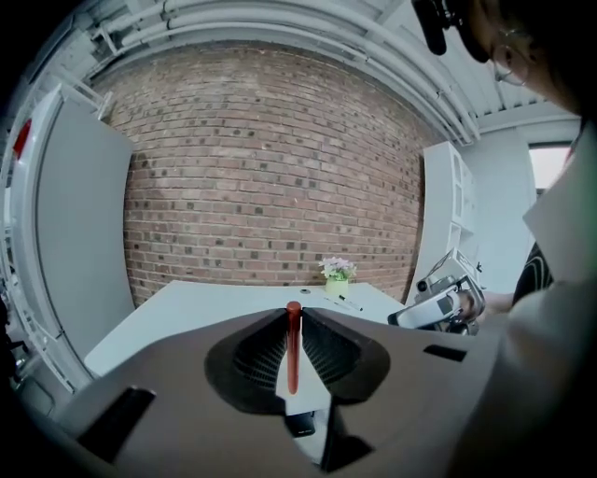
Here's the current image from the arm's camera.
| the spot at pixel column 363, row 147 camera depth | 82.5 cm |
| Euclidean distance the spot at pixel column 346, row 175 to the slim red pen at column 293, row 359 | 92.7 cm |
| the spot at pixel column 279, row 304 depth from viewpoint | 58.8 cm |
